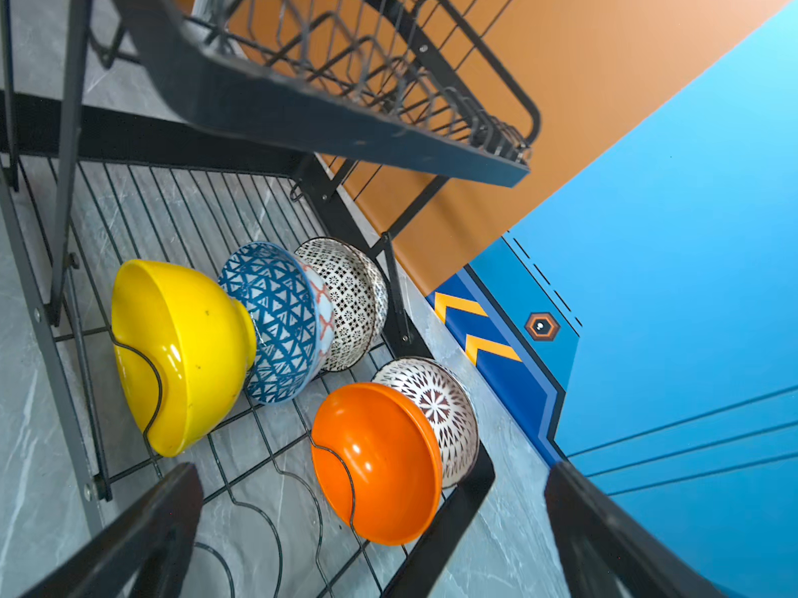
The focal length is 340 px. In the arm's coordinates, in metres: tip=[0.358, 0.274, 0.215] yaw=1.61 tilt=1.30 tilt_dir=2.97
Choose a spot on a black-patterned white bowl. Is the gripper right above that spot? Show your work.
Black-patterned white bowl: pixel (415, 376)
Where the gripper would land: (180, 566)
Error right in the picture: about 0.122 m
Error up in the picture: about 0.126 m
Picture right, in the arm's axes = (cos(yaw), sin(yaw)) = (cos(1.61), sin(1.61)) = (-0.039, 0.999)
Picture up, in the arm's axes = (-sin(yaw), cos(yaw)) = (-0.999, -0.039)
Move = error right * picture right + error up * picture up = 0.122 * (-0.039, 0.999) + 0.126 * (-0.999, -0.039) = (-0.131, 0.117) m
Target = tip + move = (0.358, 0.274) + (-0.131, 0.117) = (0.227, 0.391) m
Length of the move = sqrt((-0.131)^2 + 0.117^2) = 0.176 m
Lined up (within 0.02 m)? 0.176 >= 0.02, so no
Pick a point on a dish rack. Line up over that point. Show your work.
Dish rack: pixel (114, 185)
Where the gripper would land: (180, 566)
Error right in the picture: about -0.162 m
Error up in the picture: about 0.253 m
Picture right, in the arm's axes = (cos(yaw), sin(yaw)) = (cos(1.61), sin(1.61)) = (-0.039, 0.999)
Picture up, in the arm's axes = (-sin(yaw), cos(yaw)) = (-0.999, -0.039)
Move = error right * picture right + error up * picture up = -0.162 * (-0.039, 0.999) + 0.253 * (-0.999, -0.039) = (-0.246, -0.172) m
Target = tip + move = (0.358, 0.274) + (-0.246, -0.172) = (0.112, 0.102) m
Length of the move = sqrt((-0.246)^2 + (-0.172)^2) = 0.300 m
Lined up already (within 0.02 m)? 0.300 >= 0.02, so no
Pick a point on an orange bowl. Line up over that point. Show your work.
Orange bowl: pixel (368, 423)
Where the gripper would land: (180, 566)
Error right in the picture: about 0.100 m
Error up in the picture: about 0.094 m
Picture right, in the arm's axes = (cos(yaw), sin(yaw)) = (cos(1.61), sin(1.61)) = (-0.039, 0.999)
Picture up, in the arm's axes = (-sin(yaw), cos(yaw)) = (-0.999, -0.039)
Move = error right * picture right + error up * picture up = 0.100 * (-0.039, 0.999) + 0.094 * (-0.999, -0.039) = (-0.098, 0.096) m
Target = tip + move = (0.358, 0.274) + (-0.098, 0.096) = (0.260, 0.370) m
Length of the move = sqrt((-0.098)^2 + 0.096^2) = 0.137 m
Lined up already (within 0.02 m)? 0.137 >= 0.02, so no
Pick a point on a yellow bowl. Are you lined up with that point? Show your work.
Yellow bowl: pixel (177, 317)
Where the gripper would land: (180, 566)
Error right in the picture: about -0.064 m
Error up in the picture: about 0.082 m
Picture right, in the arm's axes = (cos(yaw), sin(yaw)) = (cos(1.61), sin(1.61)) = (-0.039, 0.999)
Picture up, in the arm's axes = (-sin(yaw), cos(yaw)) = (-0.999, -0.039)
Move = error right * picture right + error up * picture up = -0.064 * (-0.039, 0.999) + 0.082 * (-0.999, -0.039) = (-0.079, -0.067) m
Target = tip + move = (0.358, 0.274) + (-0.079, -0.067) = (0.279, 0.207) m
Length of the move = sqrt((-0.079)^2 + (-0.067)^2) = 0.104 m
Lined up (within 0.02 m)? 0.104 >= 0.02, so no
